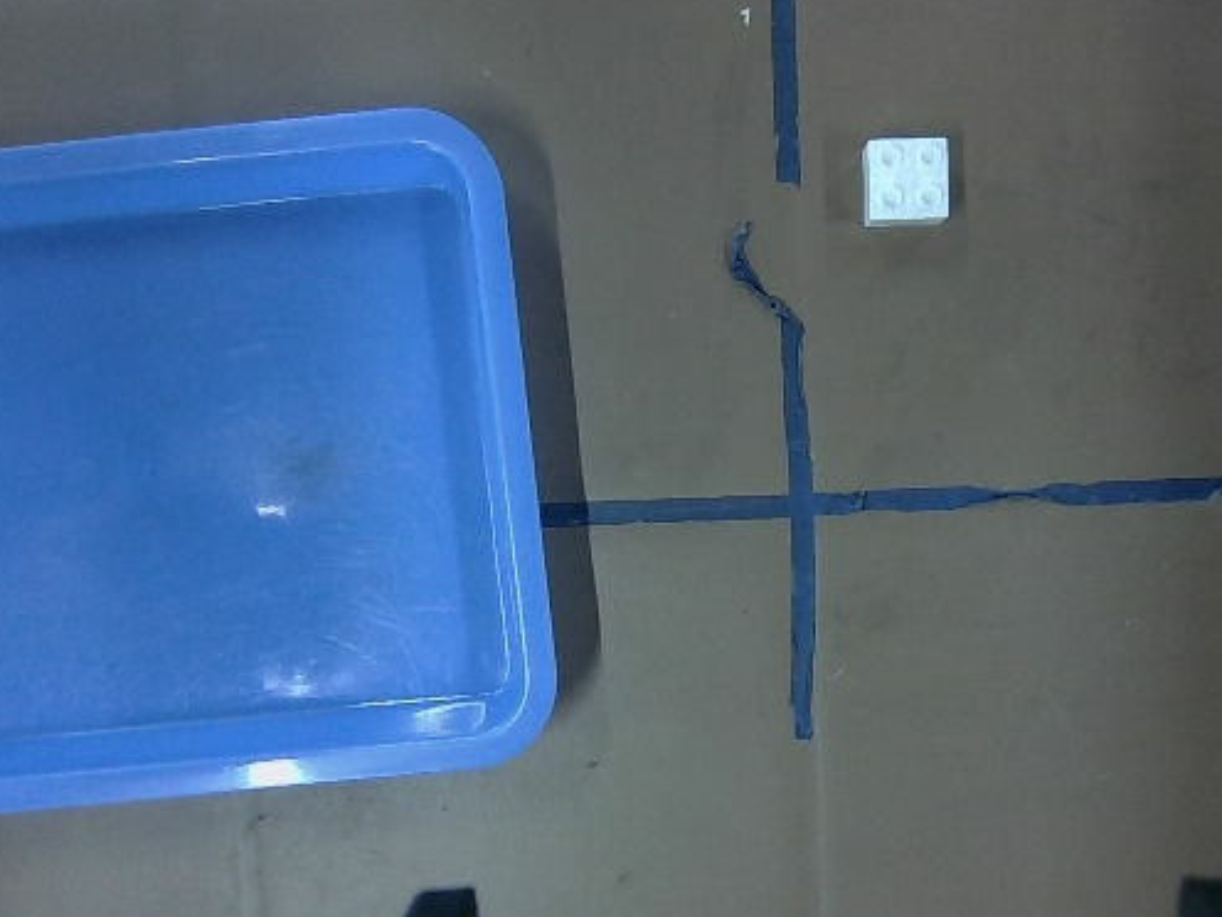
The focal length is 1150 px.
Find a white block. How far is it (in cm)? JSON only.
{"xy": [905, 168], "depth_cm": 45.5}
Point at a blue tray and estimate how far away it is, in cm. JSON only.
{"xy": [242, 513], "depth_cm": 48.7}
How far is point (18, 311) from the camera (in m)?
0.481
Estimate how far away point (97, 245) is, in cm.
47.8
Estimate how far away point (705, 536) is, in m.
0.488
